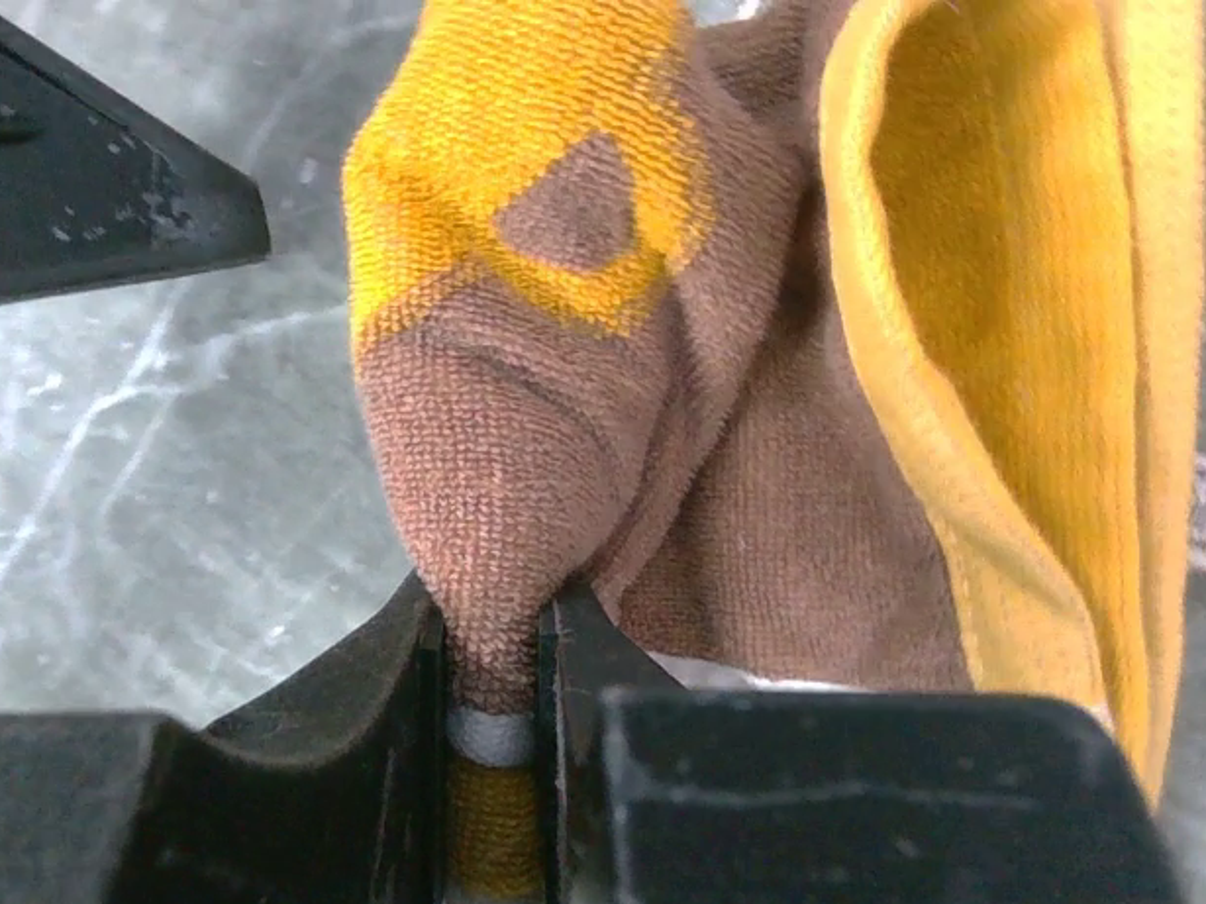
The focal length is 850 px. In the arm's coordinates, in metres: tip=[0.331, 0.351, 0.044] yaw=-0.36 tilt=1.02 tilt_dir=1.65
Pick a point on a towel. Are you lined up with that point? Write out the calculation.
Towel: at (779, 255)
Where the gripper would land if lowered straight down: (611, 558)
Offset right in the image ≈ 0.043 m
Offset up in the image ≈ 0.054 m
Image right, in the arm's axes = (cos(yaw), sin(yaw)) = (cos(-0.36), sin(-0.36)) = (0.936, -0.352)
Image up, in the arm's axes = (-sin(yaw), cos(yaw)) = (0.352, 0.936)
Move = offset right × image right + offset up × image up = 0.043 × (0.936, -0.352) + 0.054 × (0.352, 0.936) = (0.059, 0.035) m
Goal = tip + move = (0.331, 0.351) + (0.059, 0.035) = (0.390, 0.386) m
Distance to move = √(0.059² + 0.035²) = 0.069 m
Lined up (within 0.02 m)? 0.069 ≥ 0.02, so no
